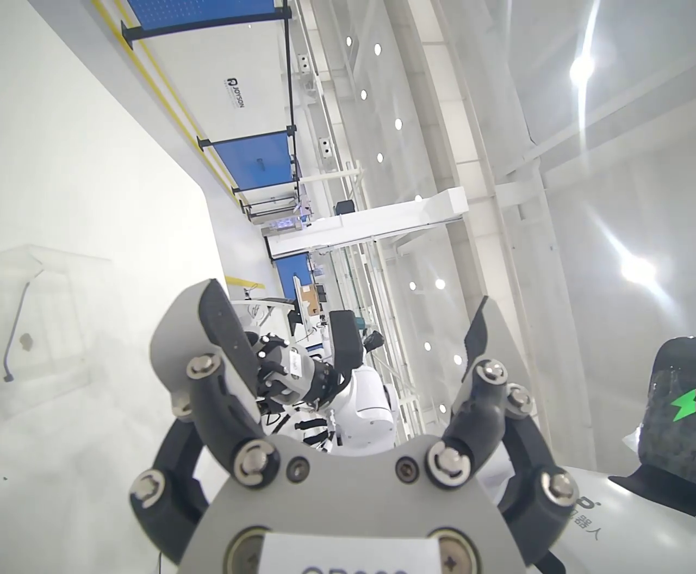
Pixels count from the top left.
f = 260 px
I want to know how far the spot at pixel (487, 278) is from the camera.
167.0 in
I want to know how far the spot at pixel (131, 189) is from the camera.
14.7 in
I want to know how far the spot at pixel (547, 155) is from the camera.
127.7 in
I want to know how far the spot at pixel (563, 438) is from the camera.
154.7 in
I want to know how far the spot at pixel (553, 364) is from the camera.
152.1 in
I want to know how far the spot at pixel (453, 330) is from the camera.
205.2 in
